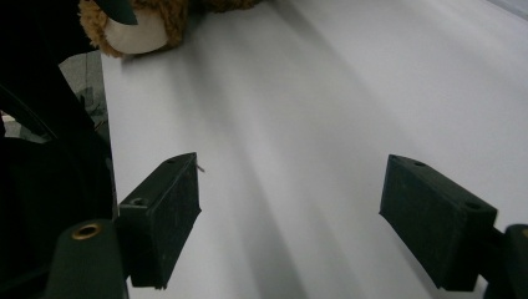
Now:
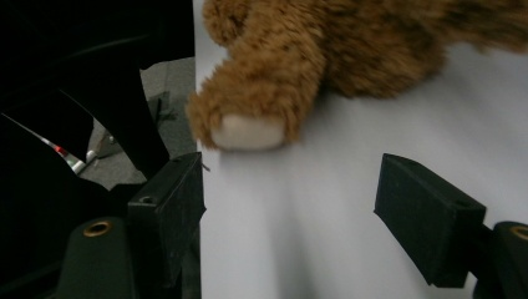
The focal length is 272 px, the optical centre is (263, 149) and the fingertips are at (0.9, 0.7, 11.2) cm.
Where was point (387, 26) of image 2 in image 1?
out of view
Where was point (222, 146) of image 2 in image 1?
[120, 50]
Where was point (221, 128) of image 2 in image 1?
[111, 27]
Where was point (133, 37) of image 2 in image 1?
out of view
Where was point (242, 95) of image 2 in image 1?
out of view
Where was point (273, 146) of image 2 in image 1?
[161, 47]
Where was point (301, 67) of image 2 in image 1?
out of view
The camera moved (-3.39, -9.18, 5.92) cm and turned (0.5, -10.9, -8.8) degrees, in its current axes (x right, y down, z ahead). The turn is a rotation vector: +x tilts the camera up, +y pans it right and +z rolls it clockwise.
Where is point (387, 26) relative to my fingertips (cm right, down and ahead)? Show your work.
In image 1: out of view, so can't triangulate
Depth by eye ≈ 16.7 cm
Right of the camera = (x - centre x) * depth / focal length = (387 - 263) * 16.7 / 272 = 7.6 cm
Down from the camera = (y - centre y) * depth / focal length = (26 - 149) * 16.7 / 272 = -7.6 cm
From the fingertips = (right, down, depth) - fingertips = (7.6, -7.6, 16.7) - (0.9, 0.7, 11.2) = (6.7, -8.3, 5.5) cm
Between the fingers? no
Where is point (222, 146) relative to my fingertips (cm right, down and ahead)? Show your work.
In image 1: (120, 50)
Lens distortion: small
Corrected for the turn = (120, 50) rotated by (-0.5, 10.9, 8.8) degrees = (196, 44)
Parallax in y = 44 - 146 = -102 px
Pixels from centre = 44 - 149 = -105 px
Depth = (focal length * move down - pixels from centre * move ahead) / parallax = (272 * (-9.18) - (-105) * 5.92) / (-102) = (-2496.96 - (-621.6)) / (-102) = -1875.36 / (-102) = 18.4 cm
Right of the camera = (x - centre x) * depth / focal length = (222 - 263) * 18.4 / 272 = -2.8 cm
Down from the camera = (y - centre y) * depth / focal length = (146 - 149) * 18.4 / 272 = -0.2 cm
From the fingertips = (right, down, depth) - fingertips = (-2.8, -0.2, 18.4) - (0.9, 0.7, 11.2) = (-3.7, -0.9, 7.2) cm
Between the fingers? no
